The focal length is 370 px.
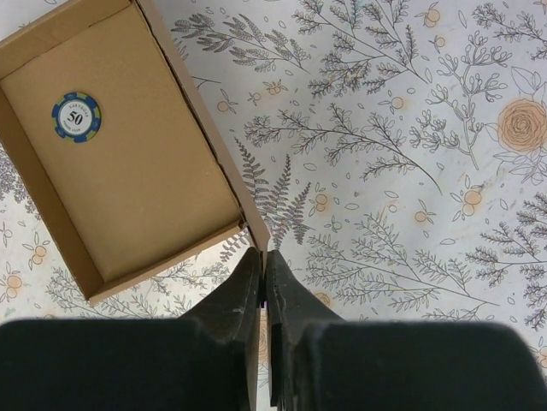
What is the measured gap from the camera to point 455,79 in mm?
284

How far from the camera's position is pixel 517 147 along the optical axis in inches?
11.25

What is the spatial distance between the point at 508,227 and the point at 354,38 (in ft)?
0.62

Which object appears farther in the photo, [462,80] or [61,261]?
[61,261]

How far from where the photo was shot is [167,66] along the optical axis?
0.28m

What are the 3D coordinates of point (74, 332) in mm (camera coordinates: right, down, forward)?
(-18, 11, 32)

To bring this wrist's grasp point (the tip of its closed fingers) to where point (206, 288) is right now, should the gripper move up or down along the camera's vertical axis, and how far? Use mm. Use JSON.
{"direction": "down", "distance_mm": 48}

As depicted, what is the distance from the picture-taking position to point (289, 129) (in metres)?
0.29

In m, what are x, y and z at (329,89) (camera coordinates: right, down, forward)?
(0.043, -0.090, 0.288)

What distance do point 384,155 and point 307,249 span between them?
0.10 m

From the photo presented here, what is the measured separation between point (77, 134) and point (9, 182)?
0.08m

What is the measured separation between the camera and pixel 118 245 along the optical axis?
0.971ft

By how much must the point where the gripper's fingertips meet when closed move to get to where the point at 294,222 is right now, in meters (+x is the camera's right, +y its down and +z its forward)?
(0.021, -0.007, 0.147)

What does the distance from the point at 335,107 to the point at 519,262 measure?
0.19m

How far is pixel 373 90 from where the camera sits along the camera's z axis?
28.7 cm

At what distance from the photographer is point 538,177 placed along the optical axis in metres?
0.29

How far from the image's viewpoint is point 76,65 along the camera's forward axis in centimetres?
28.7

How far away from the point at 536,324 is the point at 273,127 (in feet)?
0.85

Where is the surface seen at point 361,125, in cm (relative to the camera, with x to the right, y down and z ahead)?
(6.8, -6.2, 28.9)

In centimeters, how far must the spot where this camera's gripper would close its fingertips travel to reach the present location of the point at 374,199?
16.8

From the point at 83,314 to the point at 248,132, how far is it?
207 millimetres

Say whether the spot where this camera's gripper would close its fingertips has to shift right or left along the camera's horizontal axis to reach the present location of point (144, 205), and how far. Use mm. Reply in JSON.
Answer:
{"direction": "left", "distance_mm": 100}

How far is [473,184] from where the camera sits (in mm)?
289
